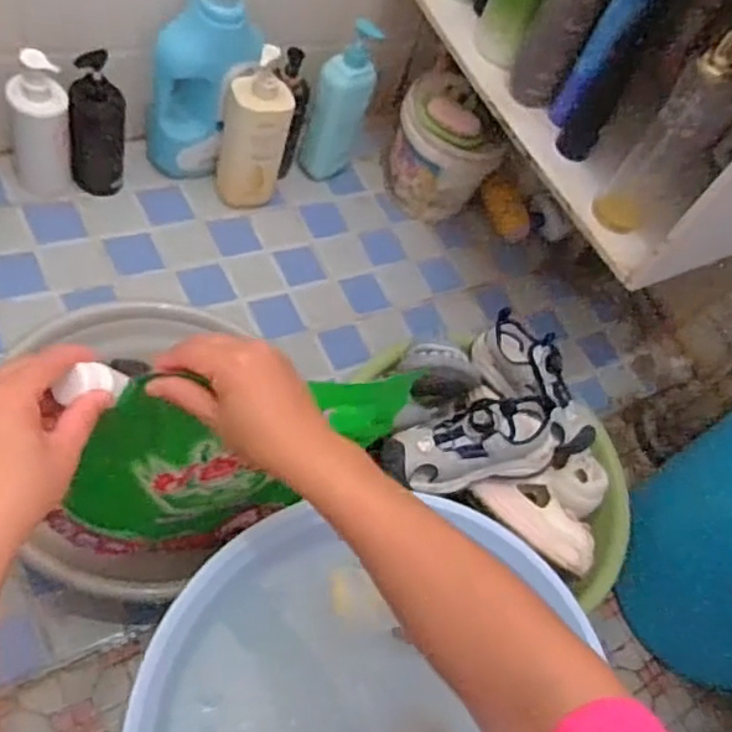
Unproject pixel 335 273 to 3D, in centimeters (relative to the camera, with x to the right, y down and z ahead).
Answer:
(-4.6, -14.8, 117.7)

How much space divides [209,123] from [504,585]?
0.898m

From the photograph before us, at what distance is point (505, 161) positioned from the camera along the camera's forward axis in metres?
1.208

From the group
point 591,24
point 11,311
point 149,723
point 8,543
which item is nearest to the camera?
point 8,543

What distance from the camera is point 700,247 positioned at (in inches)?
30.03

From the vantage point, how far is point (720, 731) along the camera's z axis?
0.904 metres

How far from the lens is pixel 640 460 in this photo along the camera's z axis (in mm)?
1181

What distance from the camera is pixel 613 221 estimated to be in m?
0.881

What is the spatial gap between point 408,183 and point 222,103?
317 millimetres

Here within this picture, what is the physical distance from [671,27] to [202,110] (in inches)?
24.79

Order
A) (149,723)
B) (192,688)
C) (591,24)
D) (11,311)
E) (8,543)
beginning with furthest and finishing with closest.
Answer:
(11,311), (591,24), (192,688), (149,723), (8,543)

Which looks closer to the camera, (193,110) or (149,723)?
(149,723)

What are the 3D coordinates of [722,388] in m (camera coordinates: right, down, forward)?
(0.591, 0.037, 1.102)

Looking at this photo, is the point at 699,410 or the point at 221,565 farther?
the point at 699,410

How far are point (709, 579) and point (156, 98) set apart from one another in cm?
110.6

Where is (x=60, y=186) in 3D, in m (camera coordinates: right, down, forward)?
(-0.418, -0.243, 1.047)

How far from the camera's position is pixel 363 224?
1.242m

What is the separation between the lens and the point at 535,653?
1.094 ft

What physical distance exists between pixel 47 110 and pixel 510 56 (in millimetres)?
603

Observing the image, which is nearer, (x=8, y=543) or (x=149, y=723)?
(x=8, y=543)

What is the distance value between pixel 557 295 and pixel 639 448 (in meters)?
0.339

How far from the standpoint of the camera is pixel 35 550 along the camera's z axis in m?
0.692

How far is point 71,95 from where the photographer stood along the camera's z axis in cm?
97.4
